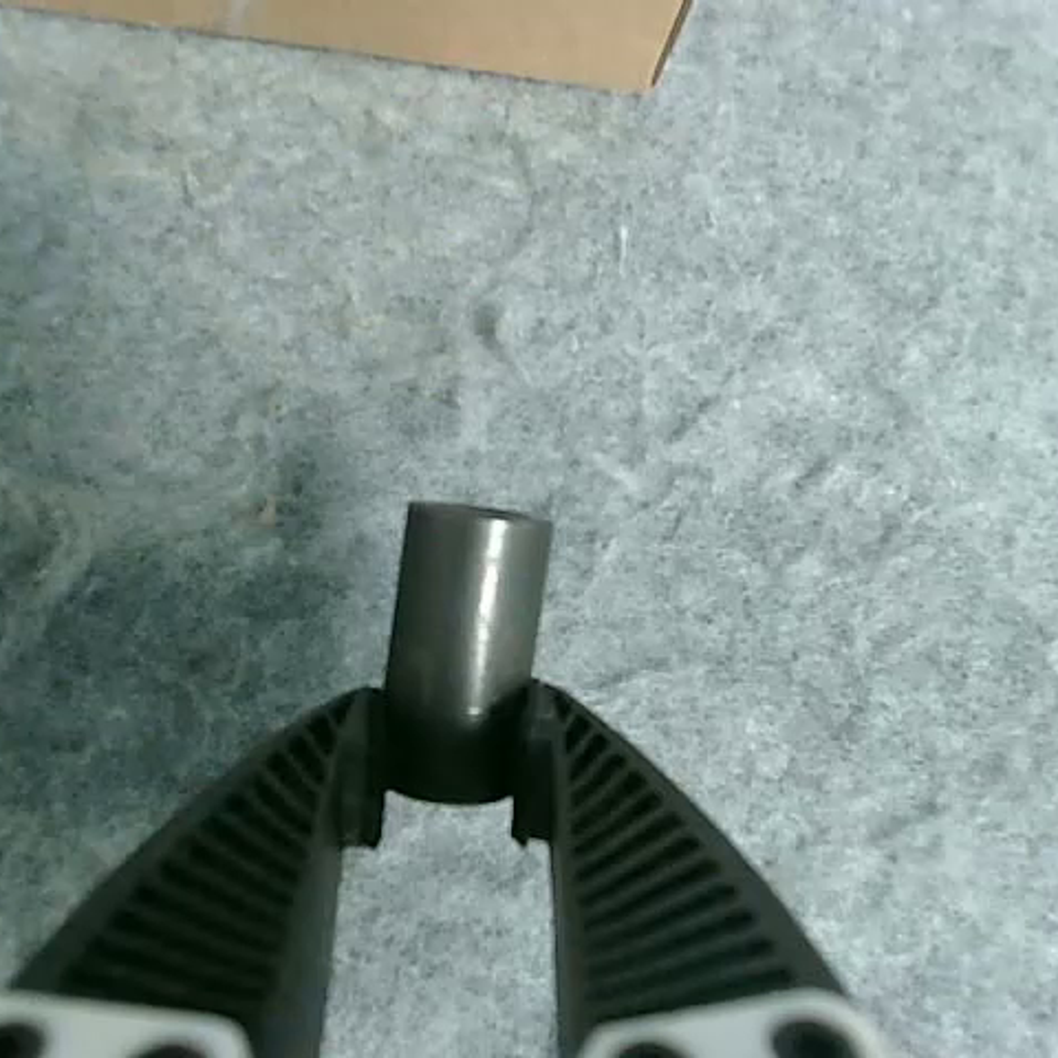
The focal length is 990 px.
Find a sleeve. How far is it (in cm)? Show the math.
Pixel: (474, 607)
Edges: (440, 800), (482, 508)
Span in the image = √((482 − 440)² + (800 − 508)²) = 295 px
True span ≈ 3.7 cm
Distance = focal length × true span ÷ span in the image = 990 × 3.7 ÷ 295 = 12.4 cm
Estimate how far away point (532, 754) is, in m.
0.12
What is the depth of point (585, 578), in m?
0.19
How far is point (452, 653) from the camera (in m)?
0.12
